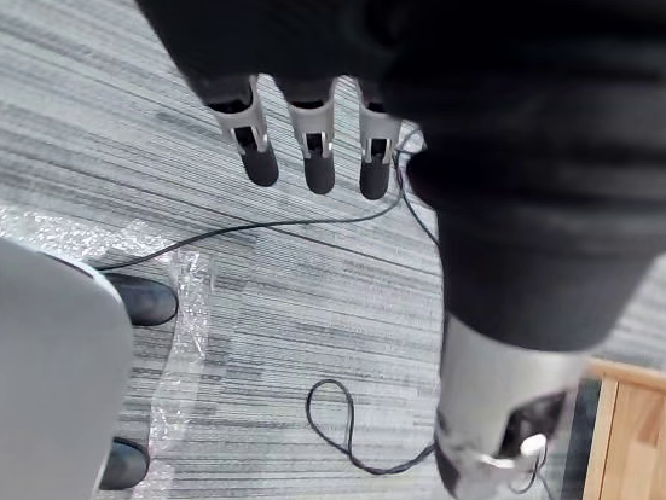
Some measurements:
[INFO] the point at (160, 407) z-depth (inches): 21.9
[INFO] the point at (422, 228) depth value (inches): 29.0
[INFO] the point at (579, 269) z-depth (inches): 2.0
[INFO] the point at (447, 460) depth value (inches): 3.4
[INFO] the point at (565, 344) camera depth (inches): 2.3
